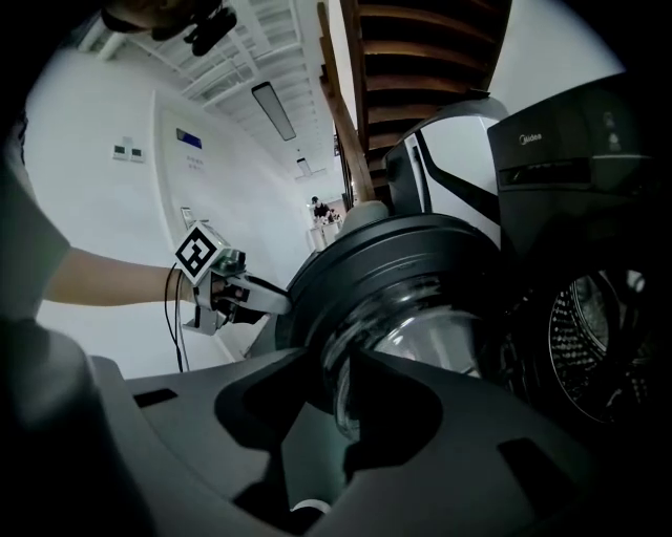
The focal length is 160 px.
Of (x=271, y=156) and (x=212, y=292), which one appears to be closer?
(x=212, y=292)

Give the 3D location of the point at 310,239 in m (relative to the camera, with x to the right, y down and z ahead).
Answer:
(-0.647, -0.934, 4.614)

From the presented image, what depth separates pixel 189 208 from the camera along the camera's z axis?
0.823 metres

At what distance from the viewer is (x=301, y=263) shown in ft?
10.612

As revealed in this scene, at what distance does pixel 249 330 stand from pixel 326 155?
14.235 ft

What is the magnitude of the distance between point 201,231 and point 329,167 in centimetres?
522.9

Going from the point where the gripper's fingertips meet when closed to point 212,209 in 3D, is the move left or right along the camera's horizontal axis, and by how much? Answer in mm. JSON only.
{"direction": "left", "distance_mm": 959}

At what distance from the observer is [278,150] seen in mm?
2683

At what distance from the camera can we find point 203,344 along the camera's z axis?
2.495ft

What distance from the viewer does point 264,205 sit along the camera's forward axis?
2061 millimetres

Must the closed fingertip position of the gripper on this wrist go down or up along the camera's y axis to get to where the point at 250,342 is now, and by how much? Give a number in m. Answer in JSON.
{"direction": "down", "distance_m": 0.538}

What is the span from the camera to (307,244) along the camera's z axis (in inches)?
162.63

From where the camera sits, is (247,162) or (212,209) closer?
(212,209)

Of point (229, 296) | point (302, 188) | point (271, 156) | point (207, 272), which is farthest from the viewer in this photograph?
point (302, 188)

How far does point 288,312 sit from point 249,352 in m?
1.204

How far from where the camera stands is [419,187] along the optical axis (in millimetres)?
596

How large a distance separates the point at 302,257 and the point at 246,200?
6.352 ft

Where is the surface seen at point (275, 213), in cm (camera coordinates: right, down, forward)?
(-92.6, -94.8, 243.6)

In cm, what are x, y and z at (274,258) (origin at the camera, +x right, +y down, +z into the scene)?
(-76.9, -16.9, 204.8)

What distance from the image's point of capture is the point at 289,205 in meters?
3.319

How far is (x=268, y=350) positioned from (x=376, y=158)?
2097 mm

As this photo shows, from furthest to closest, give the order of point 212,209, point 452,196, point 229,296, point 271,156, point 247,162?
point 271,156
point 247,162
point 212,209
point 452,196
point 229,296

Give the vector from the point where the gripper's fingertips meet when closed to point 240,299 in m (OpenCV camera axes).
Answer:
(-0.118, -0.014, 0.092)

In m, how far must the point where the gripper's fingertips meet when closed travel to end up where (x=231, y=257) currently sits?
0.209

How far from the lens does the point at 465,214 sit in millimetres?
439

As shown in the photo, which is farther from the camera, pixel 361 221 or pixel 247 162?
pixel 247 162

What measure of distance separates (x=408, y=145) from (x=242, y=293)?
820mm
